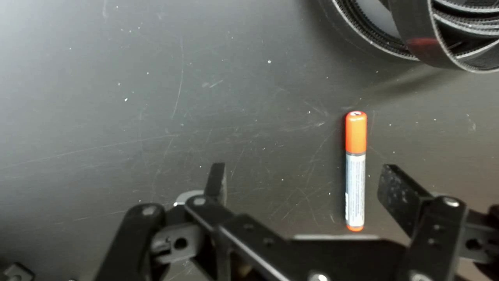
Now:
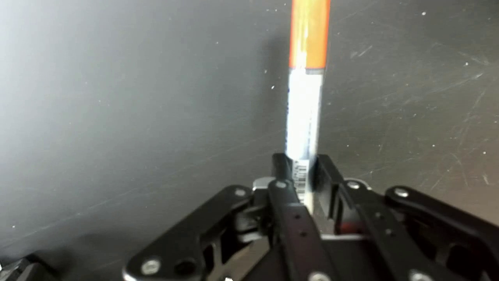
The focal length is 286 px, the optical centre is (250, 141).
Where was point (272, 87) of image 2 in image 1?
[125, 99]
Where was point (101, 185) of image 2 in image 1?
out of view
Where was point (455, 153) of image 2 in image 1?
[302, 189]
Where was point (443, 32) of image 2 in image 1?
[287, 81]
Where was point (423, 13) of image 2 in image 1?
[269, 61]
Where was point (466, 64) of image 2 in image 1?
[309, 112]
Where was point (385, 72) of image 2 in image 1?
[235, 106]
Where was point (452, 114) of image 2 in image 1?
[299, 154]
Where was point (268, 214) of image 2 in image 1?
on the gripper
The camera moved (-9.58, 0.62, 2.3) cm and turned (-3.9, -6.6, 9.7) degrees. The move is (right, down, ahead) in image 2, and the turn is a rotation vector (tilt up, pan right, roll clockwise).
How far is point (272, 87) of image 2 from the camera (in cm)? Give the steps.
Same point in image 1: (125, 99)
Lens distortion: small
Without the rotation = (125, 99) rotated by (3.9, 6.6, -9.7) degrees = (155, 100)
Disparity in x = 155 − 272 = -117 px
Pixels from centre = 155 − 250 = -95 px
Depth = (focal length × move right − pixels from centre × move ahead) / disparity = (286 × (-9.58) − (-95) × 2.3) / (-117) = (-2739.88 − (-218.5)) / (-117) = -2521.38 / (-117) = 21.6 cm
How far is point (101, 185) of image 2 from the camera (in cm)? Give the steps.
Same point in image 1: out of view, so can't triangulate
Estimated depth ≈ 22.9 cm
